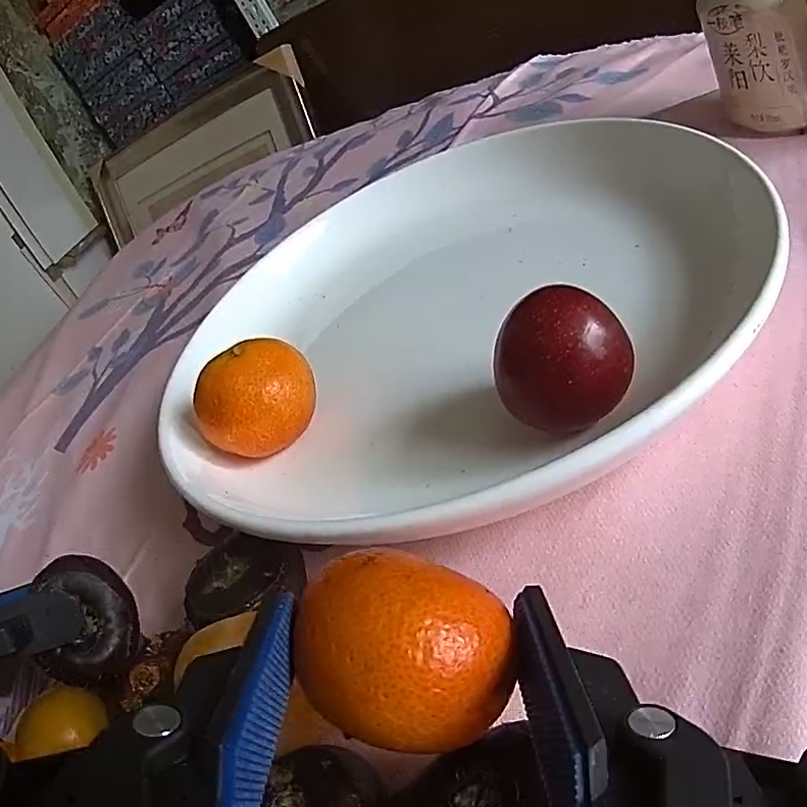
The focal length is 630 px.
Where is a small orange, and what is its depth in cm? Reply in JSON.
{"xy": [256, 397], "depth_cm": 21.6}
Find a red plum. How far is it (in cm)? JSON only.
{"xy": [564, 359], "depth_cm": 15.9}
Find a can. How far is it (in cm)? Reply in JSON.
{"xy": [756, 50], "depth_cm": 23.5}
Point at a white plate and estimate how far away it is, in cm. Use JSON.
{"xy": [761, 239], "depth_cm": 17.2}
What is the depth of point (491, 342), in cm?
23.4
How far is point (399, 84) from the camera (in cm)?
107.5
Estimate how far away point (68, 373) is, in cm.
45.8
